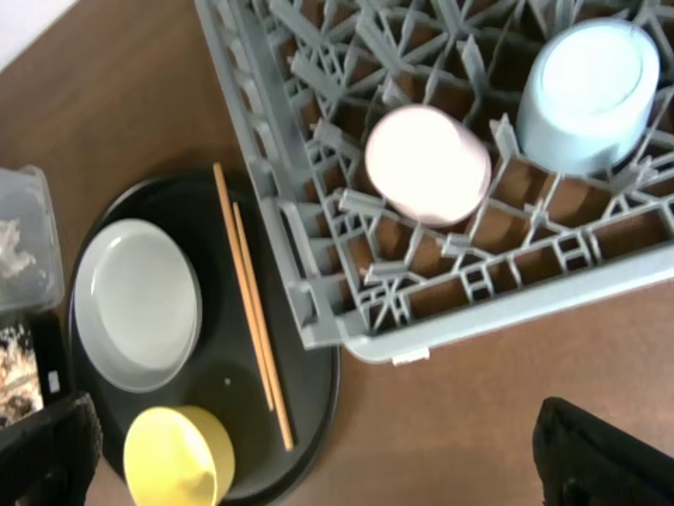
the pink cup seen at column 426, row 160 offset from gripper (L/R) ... Right 66 millimeters
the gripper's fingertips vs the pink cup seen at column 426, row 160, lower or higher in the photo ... Lower
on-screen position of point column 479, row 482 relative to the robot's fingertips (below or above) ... Below
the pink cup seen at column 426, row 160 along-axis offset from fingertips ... 199 millimeters
